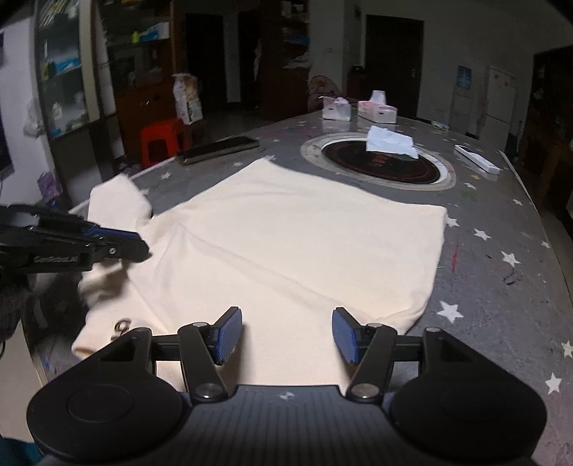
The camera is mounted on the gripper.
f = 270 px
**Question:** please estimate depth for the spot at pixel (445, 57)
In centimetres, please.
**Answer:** It's about 294.8 cm away.

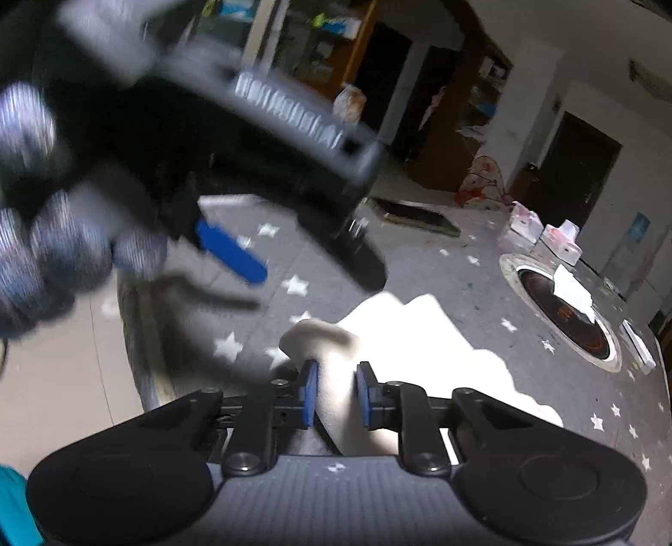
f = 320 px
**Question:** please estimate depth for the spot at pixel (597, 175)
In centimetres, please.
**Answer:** It's about 324.5 cm away.

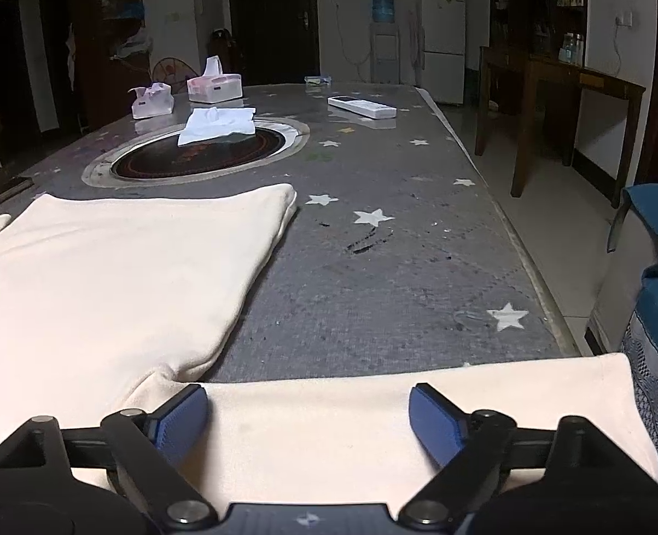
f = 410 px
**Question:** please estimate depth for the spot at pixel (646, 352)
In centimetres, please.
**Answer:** It's about 71.0 cm away.

